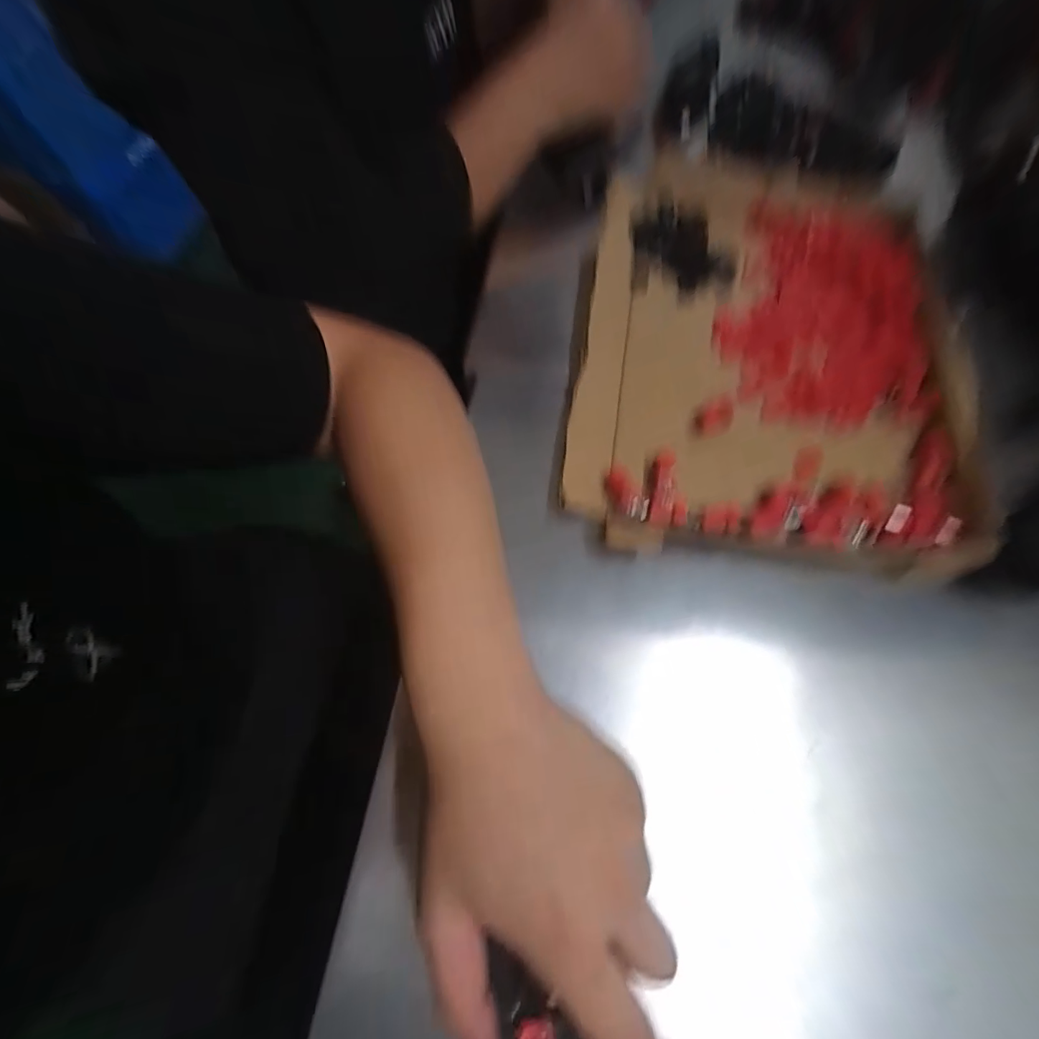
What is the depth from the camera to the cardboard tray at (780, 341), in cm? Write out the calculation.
Edge pixels: (557, 499), (997, 502)
Physical span parallel to the image plane ~ 32.4 cm
Span in the image = sqrt((997 - 557)**2 + (502 - 499)**2) = 440 px
Focal length ~ 450 px
Depth = focal length * physical span / span in the image = 450 * 32.4 / 440 = 33.1 cm
